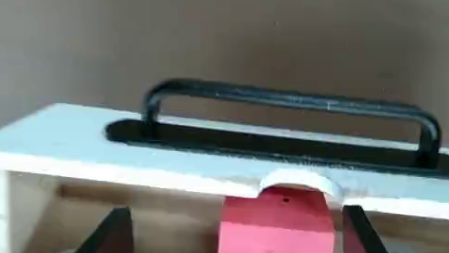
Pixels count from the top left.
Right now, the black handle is 76 millimetres from the gripper tips.
